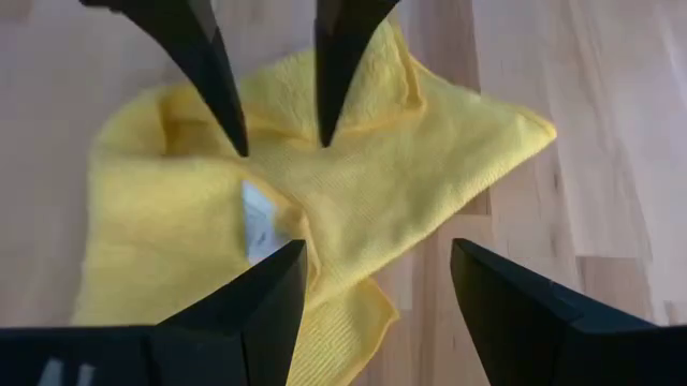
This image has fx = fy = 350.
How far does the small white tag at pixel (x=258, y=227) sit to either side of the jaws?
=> 5.2 cm to the left.
